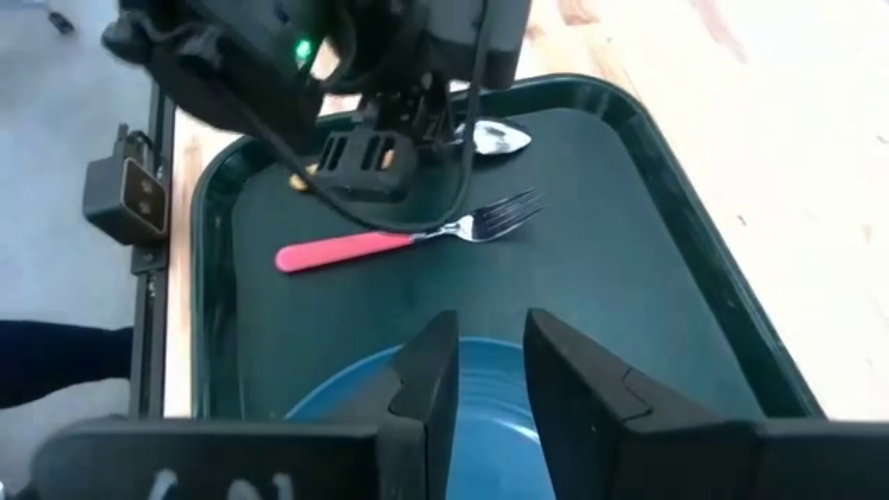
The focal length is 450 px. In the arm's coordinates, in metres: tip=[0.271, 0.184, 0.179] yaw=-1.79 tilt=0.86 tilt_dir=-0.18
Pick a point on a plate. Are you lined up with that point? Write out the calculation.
Plate: at (472, 382)
Going straight down, the gripper lands at: (478, 428)
Offset right in the picture ≈ -0.003 m
Offset up in the picture ≈ 0.025 m
Picture right, in the arm's axes = (cos(yaw), sin(yaw)) = (cos(-1.79), sin(-1.79)) = (-0.217, -0.976)
Picture up, in the arm's axes = (-sin(yaw), cos(yaw)) = (0.976, -0.217)
Move = offset right × picture right + offset up × picture up = -0.003 × (-0.217, -0.976) + 0.025 × (0.976, -0.217) = (0.025, -0.002) m
Target = tip + move = (0.271, 0.184) + (0.025, -0.002) = (0.296, 0.182) m
Length of the move = √(0.025² + (-0.002)²) = 0.025 m
Lined up (within 0.02 m)? 0.025 ≥ 0.02, so no
